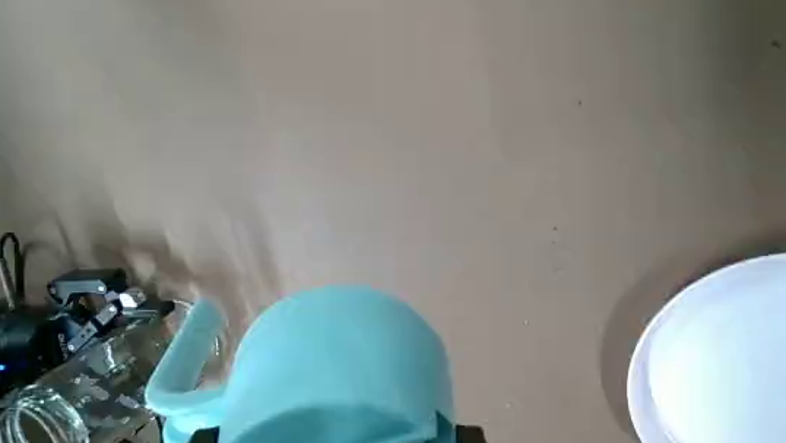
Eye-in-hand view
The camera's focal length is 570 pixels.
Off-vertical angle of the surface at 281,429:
66°
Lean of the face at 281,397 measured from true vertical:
19°
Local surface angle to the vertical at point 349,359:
8°
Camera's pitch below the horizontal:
67°
